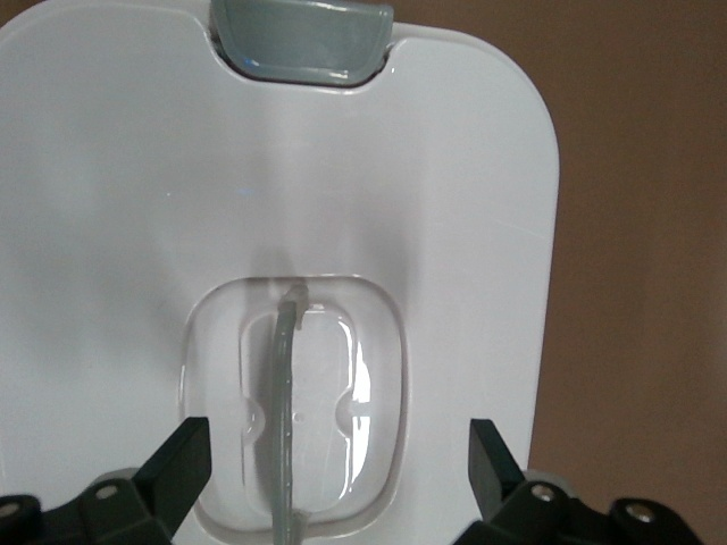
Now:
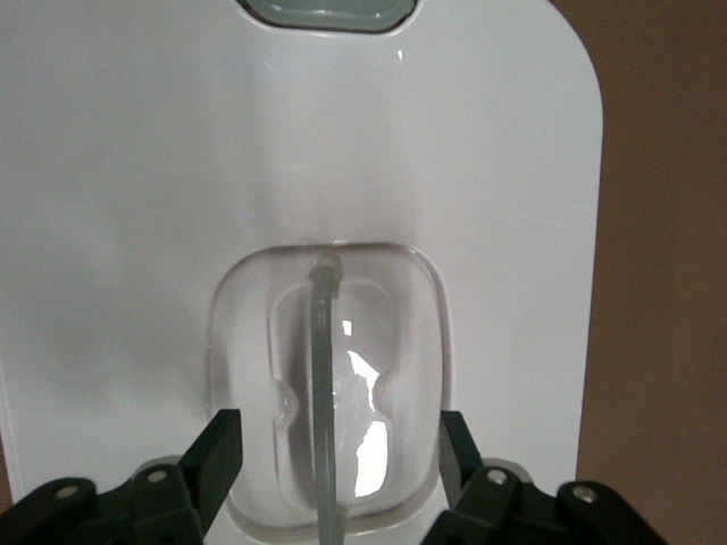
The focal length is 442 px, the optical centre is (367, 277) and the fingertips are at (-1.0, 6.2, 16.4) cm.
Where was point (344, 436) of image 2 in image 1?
[306, 450]
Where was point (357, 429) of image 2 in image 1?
[318, 444]
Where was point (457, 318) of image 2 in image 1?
[415, 342]
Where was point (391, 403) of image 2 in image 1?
[351, 421]
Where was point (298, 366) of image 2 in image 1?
[266, 386]
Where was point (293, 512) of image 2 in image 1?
[257, 517]
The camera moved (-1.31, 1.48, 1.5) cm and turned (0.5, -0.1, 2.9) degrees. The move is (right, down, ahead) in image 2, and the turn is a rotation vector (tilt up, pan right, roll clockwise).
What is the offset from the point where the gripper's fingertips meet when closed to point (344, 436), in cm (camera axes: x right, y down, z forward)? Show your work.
Match in image 1: (306, 450)
Lens distortion: small
With the camera's turn undone = (306, 450) rotated by (-0.5, 0.1, -2.9) degrees = (316, 457)
Parallax in x = 316 - 344 = -28 px
Pixels from centre = 316 - 367 = -51 px
Depth = (focal length * move right - pixels from centre * move ahead) / parallax = (442 * (-1.31) - (-51) * 1.5) / (-28) = (-579.02 - (-76.5)) / (-28) = -502.52 / (-28) = 17.9 cm
Right of the camera = (x - centre x) * depth / focal length = (344 - 367) * 17.9 / 442 = -0.9 cm
Down from the camera = (y - centre y) * depth / focal length = (436 - 277) * 17.9 / 442 = 6.4 cm
From the fingertips = (right, down, depth) - fingertips = (-0.9, 6.4, 17.9) - (-1.0, 6.2, 16.4) = (0.1, 0.2, 1.5) cm
Would closing now pinch that exact spot? maybe
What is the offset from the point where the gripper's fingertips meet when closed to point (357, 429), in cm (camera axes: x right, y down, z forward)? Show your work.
Match in image 1: (318, 444)
Lens distortion: small
With the camera's turn undone = (318, 444) rotated by (-0.5, 0.1, -2.9) degrees = (327, 451)
Parallax in x = 327 - 357 = -30 px
Pixels from centre = 327 - 367 = -40 px
Depth = (focal length * move right - pixels from centre * move ahead) / parallax = (442 * (-1.31) - (-40) * 1.5) / (-30) = (-579.02 - (-60)) / (-30) = -519.02 / (-30) = 17.3 cm
Right of the camera = (x - centre x) * depth / focal length = (357 - 367) * 17.3 / 442 = -0.4 cm
Down from the camera = (y - centre y) * depth / focal length = (429 - 277) * 17.3 / 442 = 5.9 cm
From the fingertips = (right, down, depth) - fingertips = (-0.4, 5.9, 17.3) - (-1.0, 6.2, 16.4) = (0.6, -0.3, 0.9) cm
Would closing now pinch that exact spot? maybe
